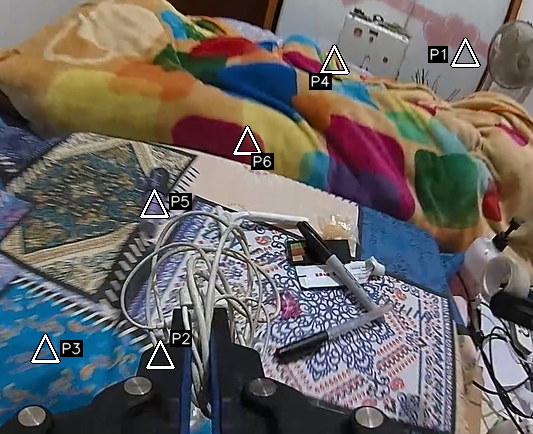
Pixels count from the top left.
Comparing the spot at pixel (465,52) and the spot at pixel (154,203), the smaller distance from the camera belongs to the spot at pixel (154,203).
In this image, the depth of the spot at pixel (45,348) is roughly 20.4cm.
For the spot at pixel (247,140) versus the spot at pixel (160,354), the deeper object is the spot at pixel (247,140).
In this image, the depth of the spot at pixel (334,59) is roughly 100.5cm.
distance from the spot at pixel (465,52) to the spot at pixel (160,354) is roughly 248.6cm
